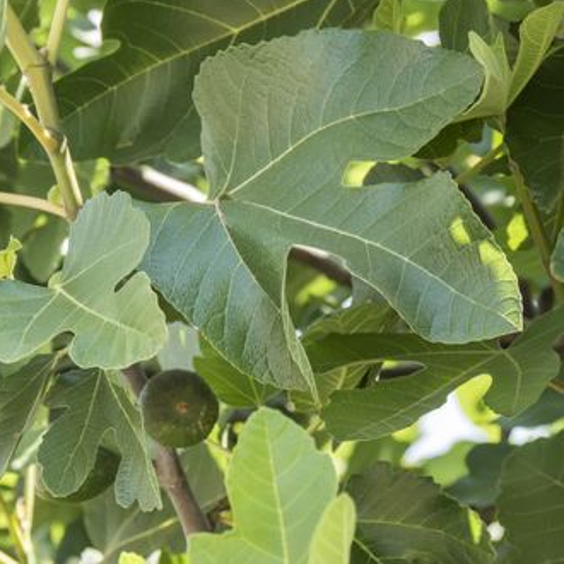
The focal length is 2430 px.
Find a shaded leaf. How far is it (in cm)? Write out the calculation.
Location: (347, 223)
Opposite edges: (166, 298), (477, 86)
Apparent size = √((477 - 166)² + (298 - 86)²) = 376 px
Actual size ≈ 17.2 cm
Depth = focal length · actual size / apparent size = 2430 · 17.2 / 376 = 111.2 cm
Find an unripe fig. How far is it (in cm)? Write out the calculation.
Location: (178, 409)
Opposite edges: (151, 380), (205, 436)
Apparent size = √((205 - 151)² + (436 - 380)²) = 78 px
Actual size ≈ 3.9 cm
Depth = focal length · actual size / apparent size = 2430 · 3.9 / 78 = 121.5 cm
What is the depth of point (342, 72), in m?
1.119
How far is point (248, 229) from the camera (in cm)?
112.0
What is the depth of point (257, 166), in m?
1.136
